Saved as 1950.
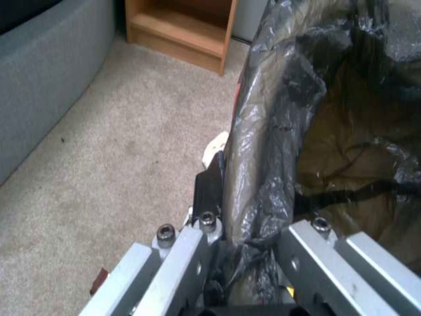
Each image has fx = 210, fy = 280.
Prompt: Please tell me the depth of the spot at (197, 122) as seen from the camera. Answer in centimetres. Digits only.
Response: 66.5

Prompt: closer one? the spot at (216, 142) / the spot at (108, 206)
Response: spot at (108, 206)

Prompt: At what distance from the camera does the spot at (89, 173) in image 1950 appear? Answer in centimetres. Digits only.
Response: 50.0

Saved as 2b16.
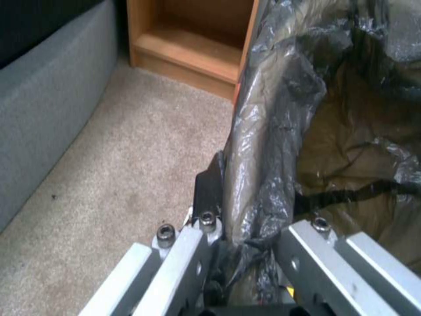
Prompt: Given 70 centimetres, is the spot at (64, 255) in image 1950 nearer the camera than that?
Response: yep

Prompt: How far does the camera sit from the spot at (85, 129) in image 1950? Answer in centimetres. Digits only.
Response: 56.6

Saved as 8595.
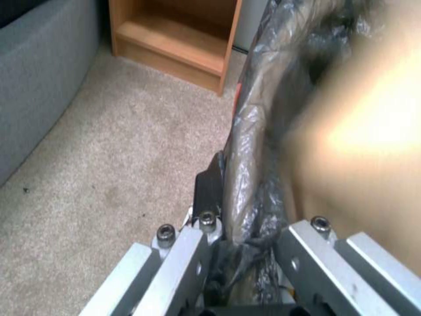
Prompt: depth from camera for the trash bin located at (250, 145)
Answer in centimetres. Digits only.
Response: 11.3

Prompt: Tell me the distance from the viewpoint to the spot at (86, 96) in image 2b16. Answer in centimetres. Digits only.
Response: 54.6

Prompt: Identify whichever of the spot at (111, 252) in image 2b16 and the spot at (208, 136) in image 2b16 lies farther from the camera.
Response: spot at (208, 136) in image 2b16

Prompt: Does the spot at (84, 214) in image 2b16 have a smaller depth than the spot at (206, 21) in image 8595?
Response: yep

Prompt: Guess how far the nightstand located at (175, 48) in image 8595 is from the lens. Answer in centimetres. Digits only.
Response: 71.8

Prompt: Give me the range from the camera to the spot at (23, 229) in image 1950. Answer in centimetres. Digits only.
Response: 40.5

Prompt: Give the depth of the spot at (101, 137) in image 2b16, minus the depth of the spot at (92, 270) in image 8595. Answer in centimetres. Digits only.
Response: 17.9

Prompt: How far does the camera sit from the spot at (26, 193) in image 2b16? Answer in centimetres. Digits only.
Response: 42.3

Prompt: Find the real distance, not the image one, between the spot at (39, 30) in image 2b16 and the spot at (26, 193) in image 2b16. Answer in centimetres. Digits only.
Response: 23.8

